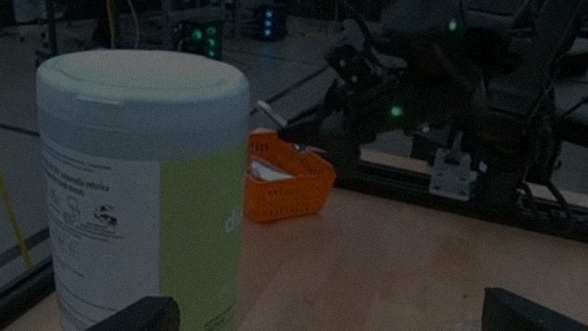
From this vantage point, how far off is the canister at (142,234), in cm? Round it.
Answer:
approximately 24 centimeters
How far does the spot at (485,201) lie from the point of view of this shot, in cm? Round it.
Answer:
approximately 66 centimeters
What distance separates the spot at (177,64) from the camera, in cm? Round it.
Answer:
approximately 28 centimeters
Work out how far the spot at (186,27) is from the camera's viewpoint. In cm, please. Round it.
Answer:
approximately 452 centimeters
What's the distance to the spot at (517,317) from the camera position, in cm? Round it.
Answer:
approximately 9 centimeters
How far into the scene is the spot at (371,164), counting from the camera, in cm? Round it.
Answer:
approximately 75 centimeters
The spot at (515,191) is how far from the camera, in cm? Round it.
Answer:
approximately 65 centimeters
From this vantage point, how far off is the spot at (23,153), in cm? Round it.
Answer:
approximately 276 centimeters
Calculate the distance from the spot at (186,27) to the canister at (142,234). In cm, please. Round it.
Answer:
approximately 452 centimeters
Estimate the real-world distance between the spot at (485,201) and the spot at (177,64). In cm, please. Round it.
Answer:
approximately 50 centimeters
